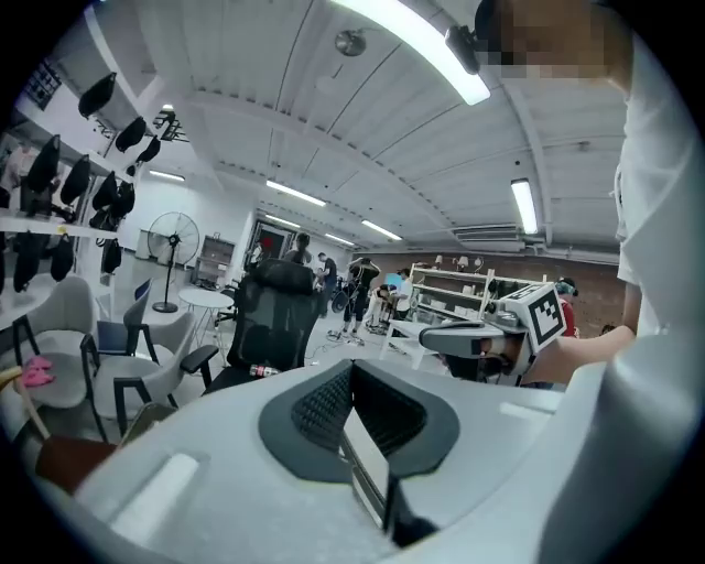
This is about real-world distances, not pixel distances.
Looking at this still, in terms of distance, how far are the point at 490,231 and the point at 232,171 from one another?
5.454 m

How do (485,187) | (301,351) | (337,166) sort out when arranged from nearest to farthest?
(301,351)
(485,187)
(337,166)

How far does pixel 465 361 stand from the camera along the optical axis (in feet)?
0.661

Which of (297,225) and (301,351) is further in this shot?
(297,225)

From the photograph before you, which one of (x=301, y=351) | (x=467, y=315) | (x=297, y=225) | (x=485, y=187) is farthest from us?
(x=297, y=225)

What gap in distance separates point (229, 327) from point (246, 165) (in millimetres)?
3195

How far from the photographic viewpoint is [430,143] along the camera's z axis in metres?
1.523

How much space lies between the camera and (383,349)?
6.357 feet

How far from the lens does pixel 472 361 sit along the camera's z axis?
0.645ft

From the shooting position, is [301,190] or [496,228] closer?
[496,228]

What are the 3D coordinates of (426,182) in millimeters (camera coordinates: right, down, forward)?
(1183, -1499, 2250)

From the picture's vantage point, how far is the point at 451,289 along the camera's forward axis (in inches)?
139.03

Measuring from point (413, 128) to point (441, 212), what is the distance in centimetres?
194.1

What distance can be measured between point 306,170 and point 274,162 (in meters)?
0.640

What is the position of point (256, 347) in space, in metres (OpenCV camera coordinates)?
(-0.559, 0.411, 0.860)

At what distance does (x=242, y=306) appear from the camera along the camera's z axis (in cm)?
86.9

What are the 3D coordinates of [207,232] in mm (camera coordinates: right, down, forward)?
(-3706, -1171, 3431)

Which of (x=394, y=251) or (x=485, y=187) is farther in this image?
(x=394, y=251)

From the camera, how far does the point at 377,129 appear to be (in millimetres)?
1546

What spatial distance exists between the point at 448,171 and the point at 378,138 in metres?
1.046

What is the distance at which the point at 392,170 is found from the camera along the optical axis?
2.230m

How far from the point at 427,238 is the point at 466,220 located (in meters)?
1.417

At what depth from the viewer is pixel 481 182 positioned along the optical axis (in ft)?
5.767
